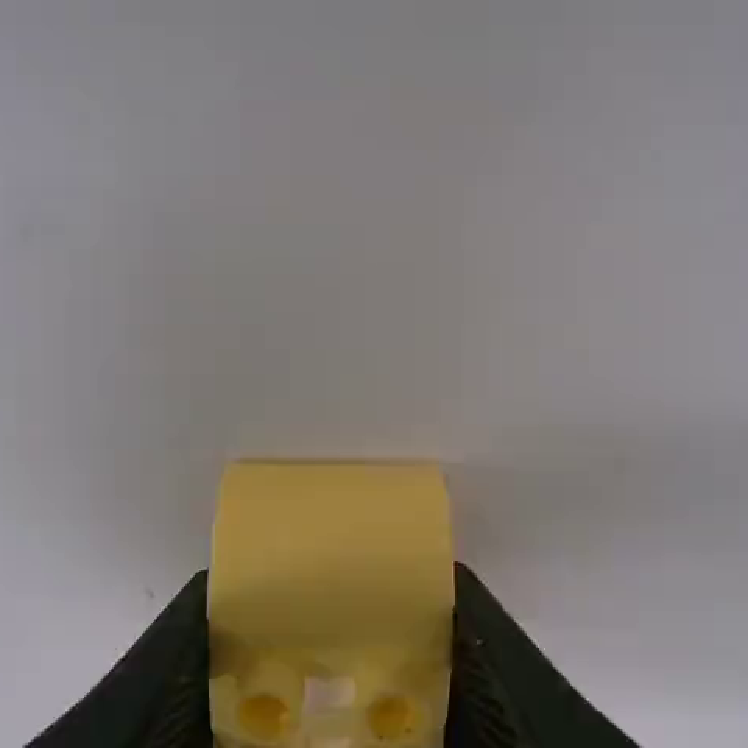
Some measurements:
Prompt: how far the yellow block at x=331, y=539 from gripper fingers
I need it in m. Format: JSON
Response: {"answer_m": 0.020}

